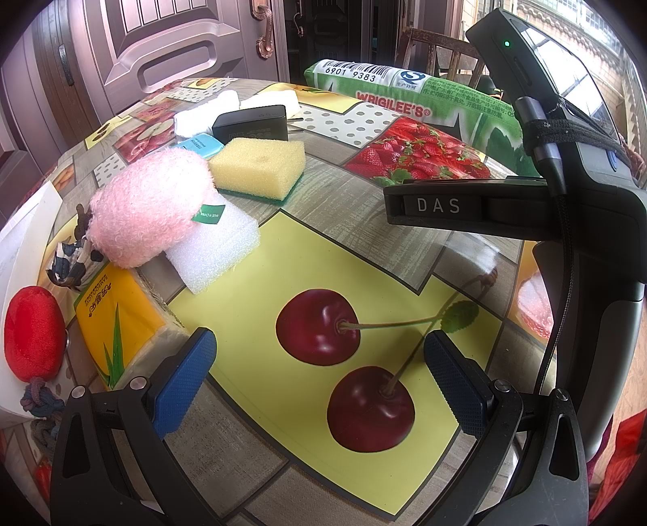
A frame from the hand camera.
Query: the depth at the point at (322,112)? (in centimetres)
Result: 24.0 centimetres
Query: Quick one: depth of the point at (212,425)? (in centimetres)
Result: 8.5 centimetres
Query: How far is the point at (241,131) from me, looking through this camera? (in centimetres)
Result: 17.7 centimetres
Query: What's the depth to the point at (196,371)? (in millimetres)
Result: 83 millimetres
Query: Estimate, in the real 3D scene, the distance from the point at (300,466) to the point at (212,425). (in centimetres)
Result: 4.2 centimetres
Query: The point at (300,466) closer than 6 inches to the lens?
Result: Yep
